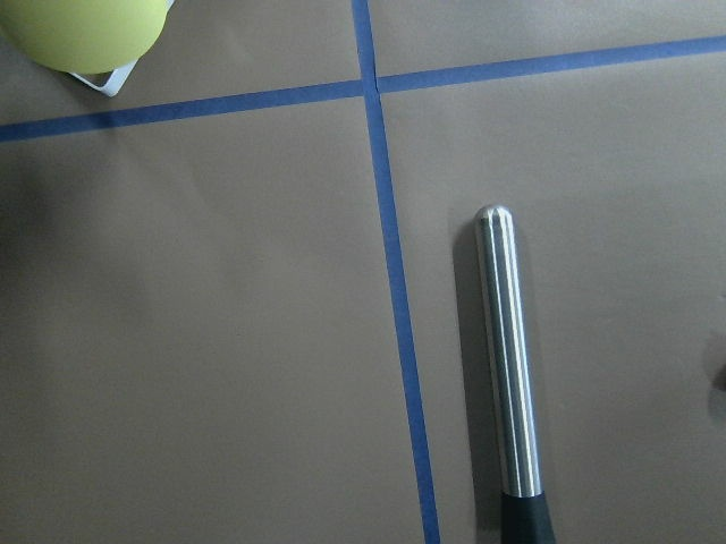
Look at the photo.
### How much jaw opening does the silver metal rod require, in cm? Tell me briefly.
The silver metal rod: about 2.2 cm.

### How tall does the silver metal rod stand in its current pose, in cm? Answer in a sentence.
Its top is 2.0 cm up.

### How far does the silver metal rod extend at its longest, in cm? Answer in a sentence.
It measures roughly 17.4 cm.

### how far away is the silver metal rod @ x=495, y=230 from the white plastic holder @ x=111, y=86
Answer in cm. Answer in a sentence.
It's about 23.6 cm.

